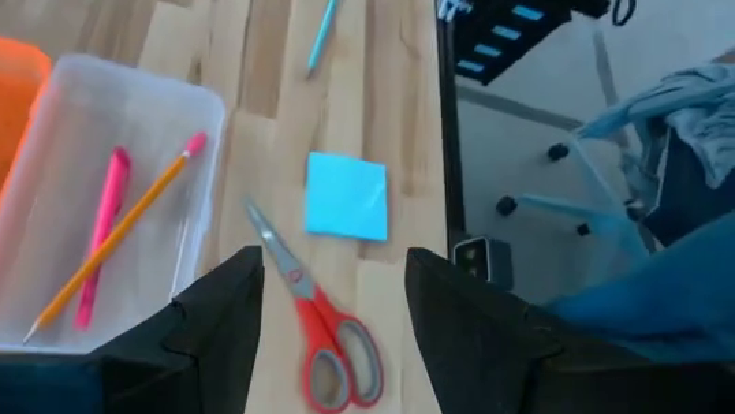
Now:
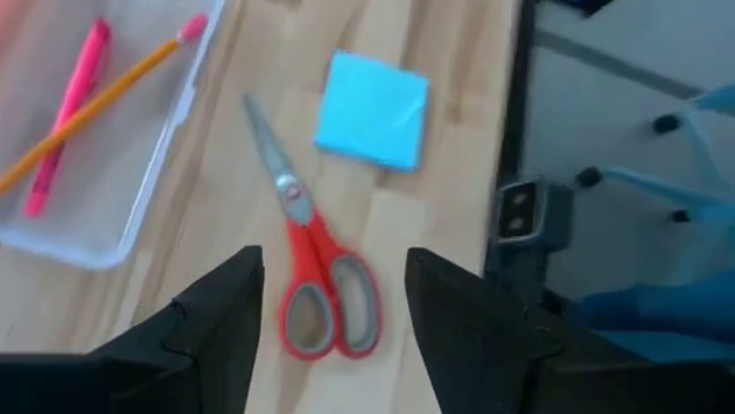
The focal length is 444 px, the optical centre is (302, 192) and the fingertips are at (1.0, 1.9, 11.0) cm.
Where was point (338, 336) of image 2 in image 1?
[352, 391]
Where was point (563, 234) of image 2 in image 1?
[510, 278]
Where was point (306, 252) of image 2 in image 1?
[315, 322]
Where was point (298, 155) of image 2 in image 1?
[294, 241]
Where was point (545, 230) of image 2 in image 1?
[496, 277]
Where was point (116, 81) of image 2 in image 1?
[141, 200]
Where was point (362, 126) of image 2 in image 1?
[341, 211]
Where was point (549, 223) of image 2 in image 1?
[499, 271]
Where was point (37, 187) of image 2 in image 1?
[84, 302]
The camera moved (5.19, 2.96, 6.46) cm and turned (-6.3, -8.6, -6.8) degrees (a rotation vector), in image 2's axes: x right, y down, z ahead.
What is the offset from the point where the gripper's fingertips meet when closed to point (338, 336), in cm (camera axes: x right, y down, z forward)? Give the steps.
Match in image 1: (352, 391)
Lens distortion: small
With the camera's turn undone = (352, 391) rotated by (6.3, 8.6, 6.8) degrees = (396, 347)
Disparity in x = 396 - 338 = 58 px
Pixels from centre = 396 - 302 = 94 px
Depth = (focal length * move right - pixels from centre * move ahead) / disparity = (444 * 5.19 - 94 * 6.46) / 58 = (2304.36 - 607.24) / 58 = 1697.12 / 58 = 29.3 cm
Right of the camera = (x - centre x) * depth / focal length = (338 - 302) * 29.3 / 444 = 2.4 cm
Down from the camera = (y - centre y) * depth / focal length = (336 - 192) * 29.3 / 444 = 9.5 cm
Offset = (right, down, depth) - fingertips = (2.4, 9.5, 29.3) - (1.0, 1.9, 11.0) = (1.4, 7.6, 18.3) cm
Would the fingertips close on that exact spot? no
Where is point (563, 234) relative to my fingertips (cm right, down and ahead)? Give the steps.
Match in image 1: (510, 278)
Lens distortion: small
With the camera's turn undone = (510, 278) rotated by (6.3, 8.6, 6.8) degrees = (583, 263)
Disparity in y = 263 - 234 = 29 px
Pixels from centre = 263 - 192 = 71 px
Depth = (focal length * move down - pixels from centre * move ahead) / disparity = (444 * 2.96 - 71 * 6.46) / 29 = (1314.24 - 458.66) / 29 = 855.58 / 29 = 29.5 cm
Right of the camera: about 17.5 cm
Down from the camera: about 2.8 cm
Offset = (right, down, depth) - fingertips = (17.5, 2.8, 29.5) - (1.0, 1.9, 11.0) = (16.5, 0.9, 18.5) cm
Would the fingertips close on that exact spot? no
